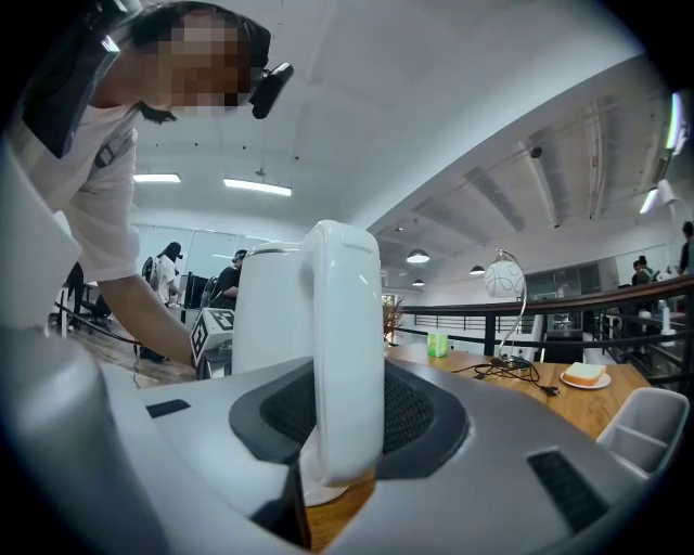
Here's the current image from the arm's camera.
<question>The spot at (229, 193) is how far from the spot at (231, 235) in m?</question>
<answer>Approx. 1.31 m</answer>
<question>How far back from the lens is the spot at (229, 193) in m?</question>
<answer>Approx. 3.51 m</answer>
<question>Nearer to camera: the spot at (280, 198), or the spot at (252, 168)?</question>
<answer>The spot at (252, 168)</answer>
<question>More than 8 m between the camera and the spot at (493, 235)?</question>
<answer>No</answer>
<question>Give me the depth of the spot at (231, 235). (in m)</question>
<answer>Approx. 3.32 m</answer>
